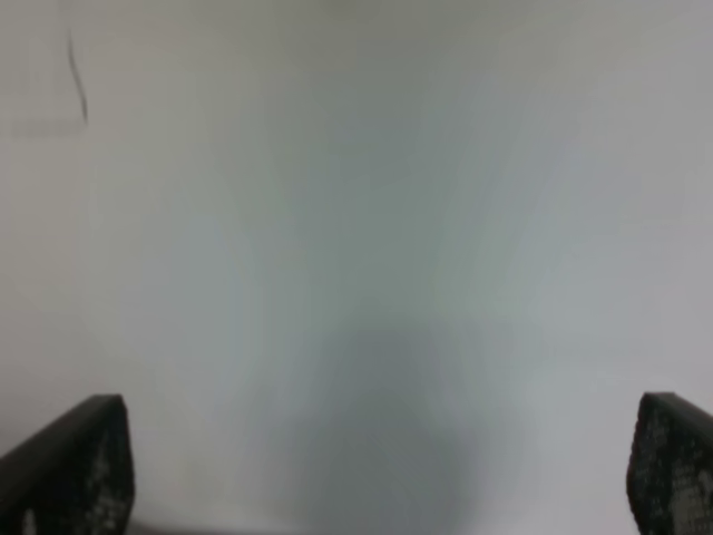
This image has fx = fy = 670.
Along the viewing direction, how far away is the point at (25, 426)?
0.348 metres
Based on this photo, what's the distance between the point at (25, 426) and the point at (139, 395)?
0.065 metres
If I'm looking through this camera, how far away is the point at (145, 162)?
0.305 metres
For this image, determine the depth of the point at (403, 388).
0.325 metres
For this image, determine the depth of the point at (139, 395).
0.338 metres
The point at (228, 220) is how far from the camera?
0.309 metres
Report the point-to-point distance between the point at (145, 162) and the point at (340, 133).
0.090 metres
